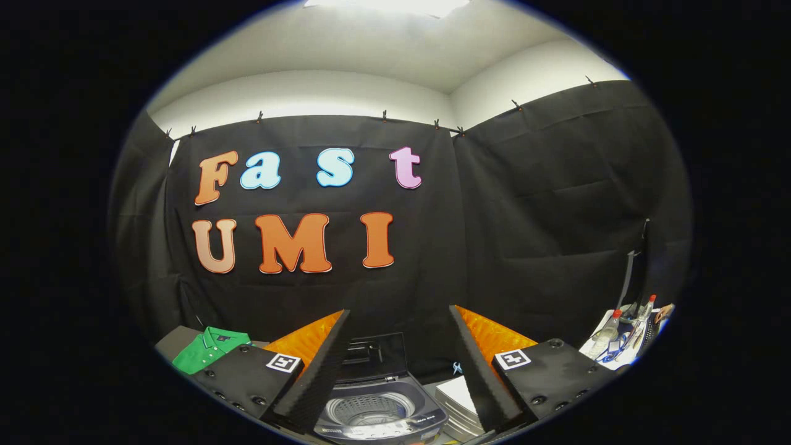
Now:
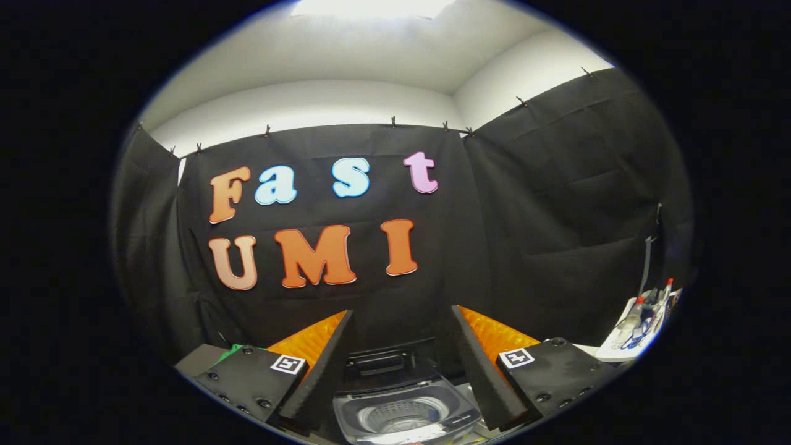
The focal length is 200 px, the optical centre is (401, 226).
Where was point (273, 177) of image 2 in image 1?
[259, 162]
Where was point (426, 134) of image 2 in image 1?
[415, 130]
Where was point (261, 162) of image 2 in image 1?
[250, 147]
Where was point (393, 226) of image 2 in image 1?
[373, 219]
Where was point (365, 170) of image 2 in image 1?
[350, 161]
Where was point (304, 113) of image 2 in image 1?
[298, 102]
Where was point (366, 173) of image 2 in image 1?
[350, 164]
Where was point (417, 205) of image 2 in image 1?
[399, 199]
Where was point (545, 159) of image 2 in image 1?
[533, 163]
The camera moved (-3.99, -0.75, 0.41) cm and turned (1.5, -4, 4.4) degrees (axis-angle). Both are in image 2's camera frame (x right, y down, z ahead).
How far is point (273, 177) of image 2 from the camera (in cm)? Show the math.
Same point in image 1: (259, 162)
Lens distortion: too large to triangulate
Depth ≈ 86.8 cm
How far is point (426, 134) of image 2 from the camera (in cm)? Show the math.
Same point in image 1: (415, 130)
Lens distortion: too large to triangulate
Depth ≈ 123.3 cm
